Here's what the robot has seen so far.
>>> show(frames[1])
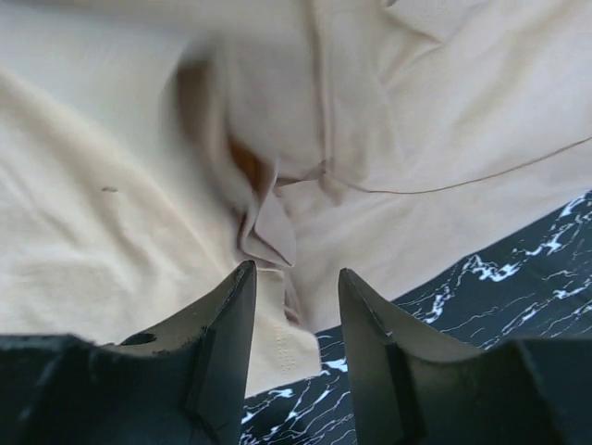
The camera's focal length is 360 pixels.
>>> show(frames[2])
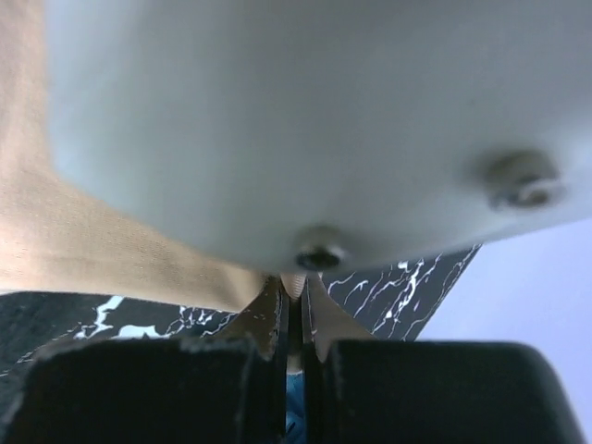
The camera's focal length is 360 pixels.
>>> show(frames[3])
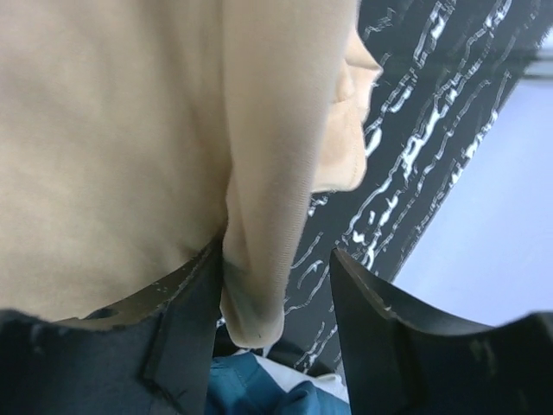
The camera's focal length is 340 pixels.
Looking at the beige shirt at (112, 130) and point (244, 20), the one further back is the beige shirt at (112, 130).
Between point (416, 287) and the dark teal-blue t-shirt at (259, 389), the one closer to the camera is the dark teal-blue t-shirt at (259, 389).
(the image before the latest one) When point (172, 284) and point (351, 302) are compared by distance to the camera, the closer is point (172, 284).
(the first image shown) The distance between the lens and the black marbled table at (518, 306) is 34.8 cm.
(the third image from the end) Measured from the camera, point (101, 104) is 13.2 cm away.
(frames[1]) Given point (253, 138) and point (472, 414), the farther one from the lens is point (253, 138).
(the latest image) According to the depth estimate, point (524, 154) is 38.8 cm from the camera.
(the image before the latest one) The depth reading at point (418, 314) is 36.5 cm.
